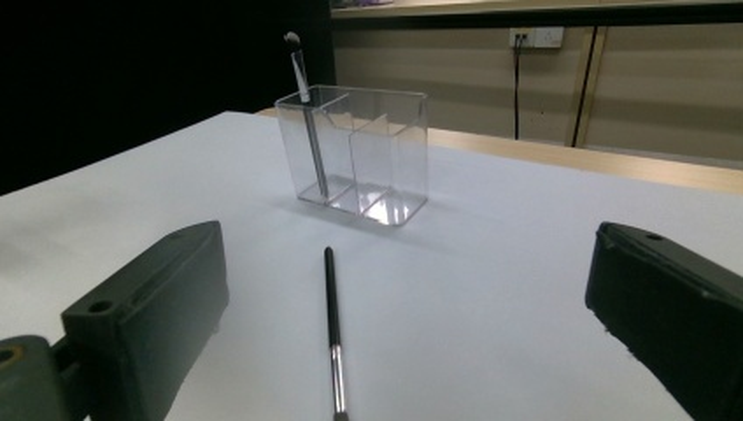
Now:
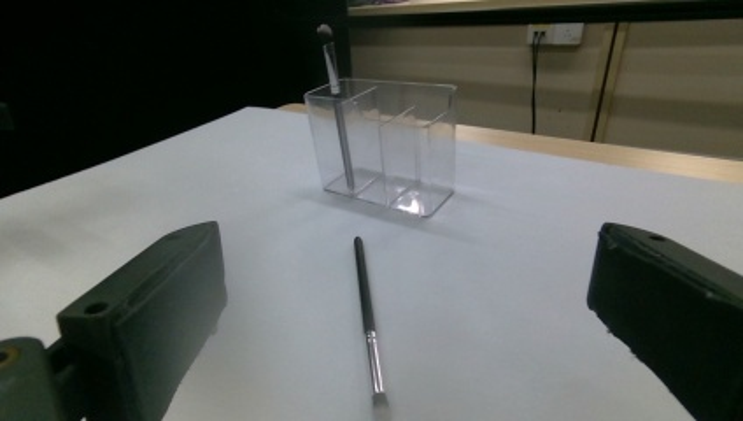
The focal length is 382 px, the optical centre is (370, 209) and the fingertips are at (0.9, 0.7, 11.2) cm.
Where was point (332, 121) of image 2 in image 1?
[303, 129]
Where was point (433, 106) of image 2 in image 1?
[404, 113]
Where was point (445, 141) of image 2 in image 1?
[417, 149]
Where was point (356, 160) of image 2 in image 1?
[328, 168]
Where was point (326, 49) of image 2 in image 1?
[294, 57]
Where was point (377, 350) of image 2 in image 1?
[341, 366]
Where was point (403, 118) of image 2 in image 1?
[374, 126]
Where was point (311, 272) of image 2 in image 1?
[279, 284]
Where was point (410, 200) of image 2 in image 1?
[383, 209]
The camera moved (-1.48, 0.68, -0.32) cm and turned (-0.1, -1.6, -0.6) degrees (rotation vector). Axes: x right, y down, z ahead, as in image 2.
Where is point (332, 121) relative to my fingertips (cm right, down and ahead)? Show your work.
Same point in image 1: (303, 129)
Lens distortion: small
With the camera's turn undone = (303, 129) rotated by (0.1, 1.6, 0.6) degrees = (315, 128)
Parallax in x = 315 - 332 = -17 px
Pixels from centre = 315 - 370 = -55 px
Depth = (focal length * move right - pixels from centre * move ahead) / parallax = (382 * (-1.48) - (-55) * (-0.32)) / (-17) = (-565.36 - 17.6) / (-17) = -582.96 / (-17) = 34.3 cm
Right of the camera = (x - centre x) * depth / focal length = (332 - 370) * 34.3 / 382 = -3.4 cm
Down from the camera = (y - centre y) * depth / focal length = (121 - 209) * 34.3 / 382 = -7.9 cm
Offset = (right, down, depth) - fingertips = (-3.4, -7.9, 34.3) - (0.9, 0.7, 11.2) = (-4.3, -8.6, 23.1) cm
Would closing now pinch that exact spot? no
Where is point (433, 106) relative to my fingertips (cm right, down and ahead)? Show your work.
Same point in image 1: (404, 113)
Lens distortion: small
With the camera's turn undone = (404, 113) rotated by (0.1, 1.6, 0.6) degrees = (416, 112)
Parallax in x = 416 - 433 = -17 px
Pixels from centre = 416 - 370 = 46 px
Depth = (focal length * move right - pixels from centre * move ahead) / parallax = (382 * (-1.48) - 46 * (-0.32)) / (-17) = (-565.36 - (-14.72)) / (-17) = -550.64 / (-17) = 32.4 cm
Right of the camera = (x - centre x) * depth / focal length = (433 - 370) * 32.4 / 382 = 5.3 cm
Down from the camera = (y - centre y) * depth / focal length = (106 - 209) * 32.4 / 382 = -8.7 cm
Offset = (right, down, depth) - fingertips = (5.3, -8.7, 32.4) - (0.9, 0.7, 11.2) = (4.4, -9.4, 21.2) cm
Would closing now pinch that exact spot? no
